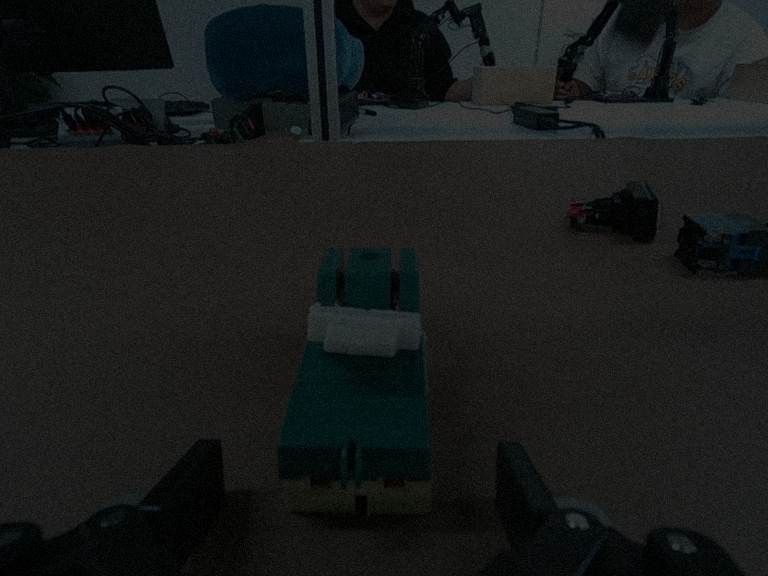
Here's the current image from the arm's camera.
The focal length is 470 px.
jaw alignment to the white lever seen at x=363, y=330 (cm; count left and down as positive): (-0.2, -5.1)
